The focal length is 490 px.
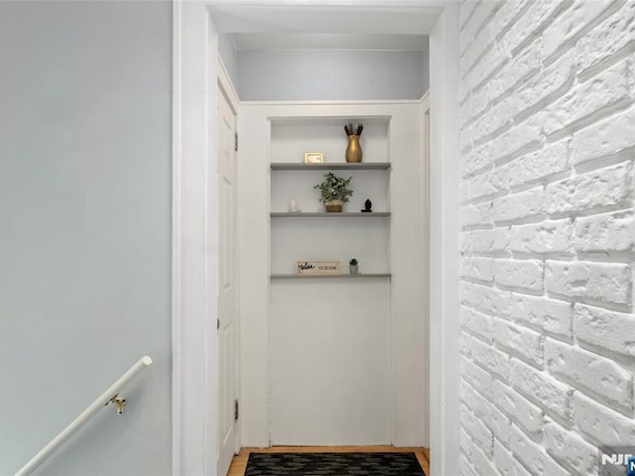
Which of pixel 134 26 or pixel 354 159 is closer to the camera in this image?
pixel 134 26

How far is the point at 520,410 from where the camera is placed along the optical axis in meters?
1.19

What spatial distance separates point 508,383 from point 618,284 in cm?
53

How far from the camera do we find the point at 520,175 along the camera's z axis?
1.20 meters

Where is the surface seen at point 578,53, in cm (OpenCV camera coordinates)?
(50, -36, 94)

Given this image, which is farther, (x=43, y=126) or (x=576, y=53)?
(x=43, y=126)

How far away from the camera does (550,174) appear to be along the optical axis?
1052mm

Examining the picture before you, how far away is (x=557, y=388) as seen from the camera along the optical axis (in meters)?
1.02

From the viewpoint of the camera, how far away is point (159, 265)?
1610 millimetres

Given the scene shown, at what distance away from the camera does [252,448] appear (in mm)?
3038

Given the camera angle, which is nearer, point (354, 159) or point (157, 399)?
point (157, 399)

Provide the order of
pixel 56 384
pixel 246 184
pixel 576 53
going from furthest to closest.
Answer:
pixel 246 184
pixel 56 384
pixel 576 53

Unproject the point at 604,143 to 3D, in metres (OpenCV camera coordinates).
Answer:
(0.51, -0.17, 0.87)

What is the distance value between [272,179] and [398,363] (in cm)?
143

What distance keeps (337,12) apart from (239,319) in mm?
1917

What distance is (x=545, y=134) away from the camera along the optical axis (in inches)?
42.3

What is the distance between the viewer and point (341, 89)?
121 inches

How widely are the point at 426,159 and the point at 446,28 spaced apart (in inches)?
53.2

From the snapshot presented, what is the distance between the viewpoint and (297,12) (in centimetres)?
167

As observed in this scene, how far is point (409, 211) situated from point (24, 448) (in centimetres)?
228

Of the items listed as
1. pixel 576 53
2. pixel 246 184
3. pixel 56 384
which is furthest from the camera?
pixel 246 184

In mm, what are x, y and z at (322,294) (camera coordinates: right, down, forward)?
(32, 364, 3133)

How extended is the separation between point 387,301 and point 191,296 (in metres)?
1.75
